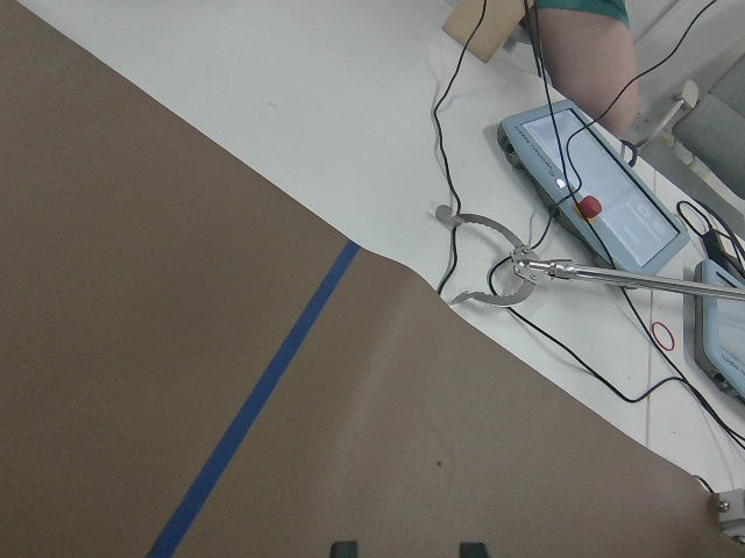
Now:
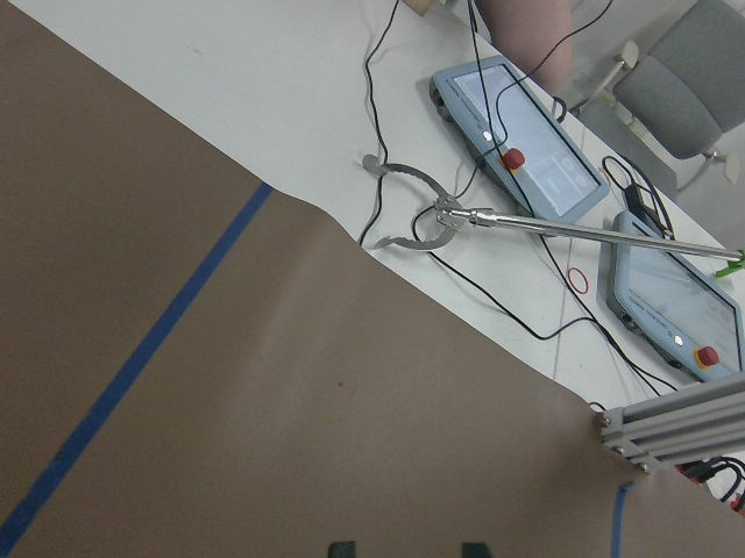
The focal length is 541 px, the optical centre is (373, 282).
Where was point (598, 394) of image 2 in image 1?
[696, 464]
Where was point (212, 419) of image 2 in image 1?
[306, 506]
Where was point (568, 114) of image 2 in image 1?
[638, 158]
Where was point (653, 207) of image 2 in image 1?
[735, 255]
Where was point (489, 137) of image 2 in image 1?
[563, 184]
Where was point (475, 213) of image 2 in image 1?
[554, 265]
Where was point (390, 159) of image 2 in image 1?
[463, 209]
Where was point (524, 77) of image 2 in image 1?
[592, 121]
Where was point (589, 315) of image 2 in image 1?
[678, 375]
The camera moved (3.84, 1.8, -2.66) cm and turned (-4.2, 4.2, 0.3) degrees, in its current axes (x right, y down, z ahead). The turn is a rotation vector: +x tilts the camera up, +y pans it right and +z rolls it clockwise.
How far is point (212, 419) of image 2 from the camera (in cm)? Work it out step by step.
In image 1: (306, 506)
Lens distortion: small
Without the rotation = (306, 506) rotated by (4.2, -4.2, -0.3) degrees = (269, 464)
Parallax in x = 269 - 212 = 57 px
Pixels from centre = 269 - 373 = -104 px
Depth = (focal length * move right - pixels from centre * move ahead) / parallax = (541 * 3.84 - (-104) * (-2.66)) / 57 = (2077.44 - 276.64) / 57 = 1800.8 / 57 = 31.6 cm
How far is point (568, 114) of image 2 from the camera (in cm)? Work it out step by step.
In image 1: (638, 158)
Lens distortion: small
Without the rotation = (638, 158) rotated by (4.2, -4.2, -0.3) degrees = (594, 119)
Parallax in x = 594 - 568 = 26 px
Pixels from centre = 594 - 373 = 221 px
Depth = (focal length * move right - pixels from centre * move ahead) / parallax = (541 * 3.84 - 221 * (-2.66)) / 26 = (2077.44 - (-587.86)) / 26 = 2665.3 / 26 = 102.5 cm
